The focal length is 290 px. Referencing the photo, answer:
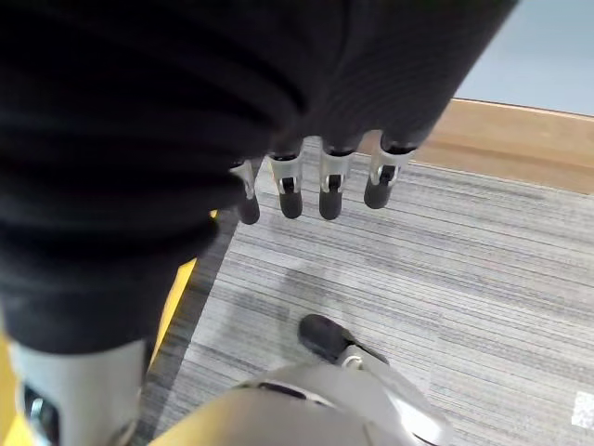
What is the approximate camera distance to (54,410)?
6.8 centimetres

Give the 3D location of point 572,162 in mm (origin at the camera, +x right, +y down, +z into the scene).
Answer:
(479, -124, 477)

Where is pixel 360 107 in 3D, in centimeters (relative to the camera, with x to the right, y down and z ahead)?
(2.4, -4.0, 8.9)

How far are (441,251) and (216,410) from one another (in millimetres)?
572

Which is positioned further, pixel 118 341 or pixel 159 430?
pixel 159 430

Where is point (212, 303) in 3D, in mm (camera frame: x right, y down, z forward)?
(-152, 142, 625)

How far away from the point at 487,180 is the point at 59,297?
2.303ft

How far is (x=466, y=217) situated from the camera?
568 mm

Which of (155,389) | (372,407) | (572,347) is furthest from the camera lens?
(155,389)

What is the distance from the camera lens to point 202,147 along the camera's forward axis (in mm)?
60

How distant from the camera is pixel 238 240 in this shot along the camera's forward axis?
0.65 metres

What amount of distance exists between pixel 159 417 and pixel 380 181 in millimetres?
640

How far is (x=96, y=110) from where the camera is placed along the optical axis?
0.152 feet

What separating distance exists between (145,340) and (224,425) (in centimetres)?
3.5

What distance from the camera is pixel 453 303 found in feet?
1.75

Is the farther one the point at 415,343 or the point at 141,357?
the point at 415,343

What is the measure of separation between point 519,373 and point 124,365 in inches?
24.66

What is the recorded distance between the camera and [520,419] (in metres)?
0.46

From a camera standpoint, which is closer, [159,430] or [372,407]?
[372,407]

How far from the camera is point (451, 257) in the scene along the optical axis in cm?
55.5

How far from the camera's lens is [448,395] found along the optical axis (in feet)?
1.61

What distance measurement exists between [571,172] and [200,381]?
2.569 ft

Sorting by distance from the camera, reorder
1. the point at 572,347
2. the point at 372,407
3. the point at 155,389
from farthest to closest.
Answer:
the point at 155,389 > the point at 572,347 > the point at 372,407
